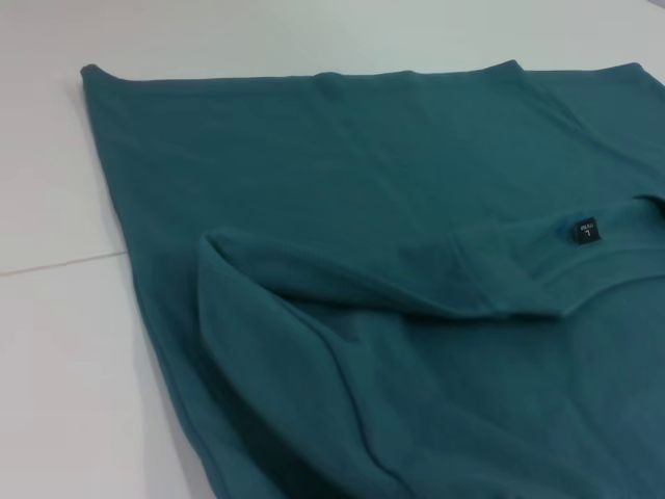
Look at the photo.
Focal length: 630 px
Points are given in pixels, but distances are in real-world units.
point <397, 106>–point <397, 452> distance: 32.4 cm.
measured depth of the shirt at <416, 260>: 35.5 cm.
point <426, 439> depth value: 26.2 cm.
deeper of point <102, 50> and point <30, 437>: Point <102, 50>.
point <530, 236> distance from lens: 39.0 cm.
